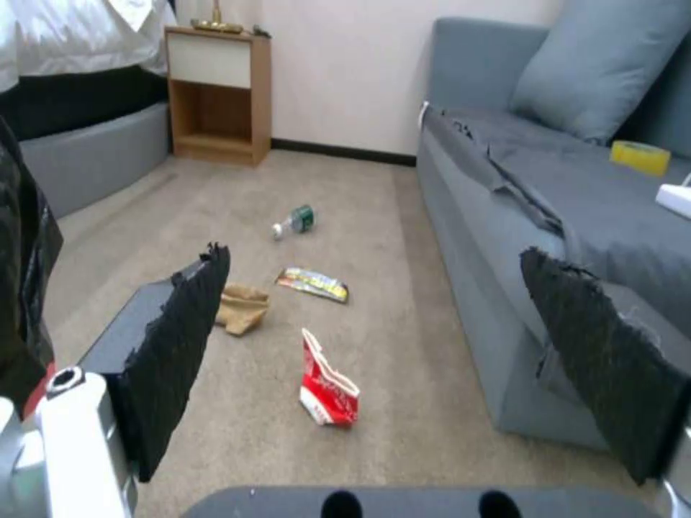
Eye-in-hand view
1. The flat snack wrapper at [313, 282] or the small green-labelled bottle at [293, 221], which one's closer?
the flat snack wrapper
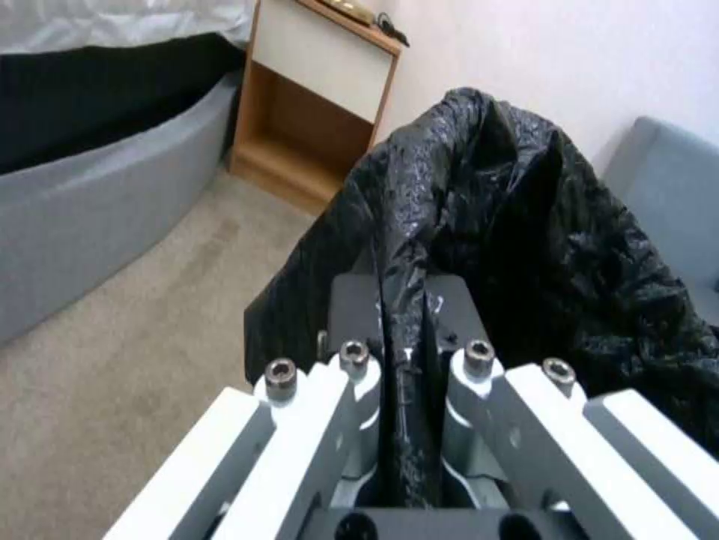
2. The crinkled bag at [524, 248] or the surface at [226, 207], which one's closer?
the crinkled bag at [524, 248]
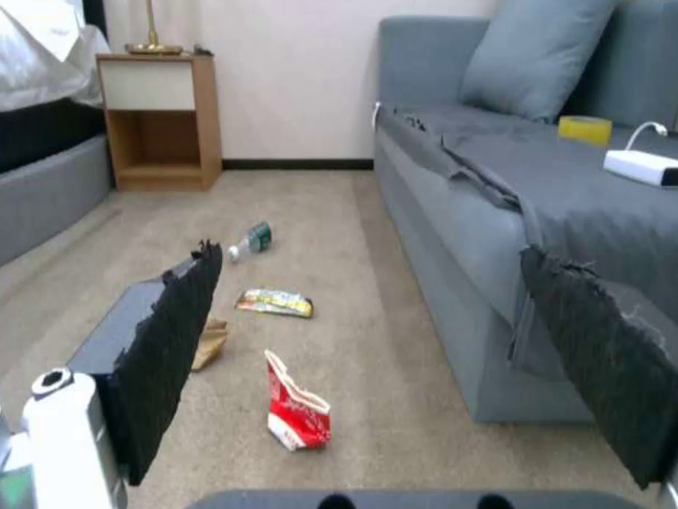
3. The surface at [23, 187] or the red-and-white crushed carton at [295, 414], which one's closer?
the red-and-white crushed carton at [295, 414]
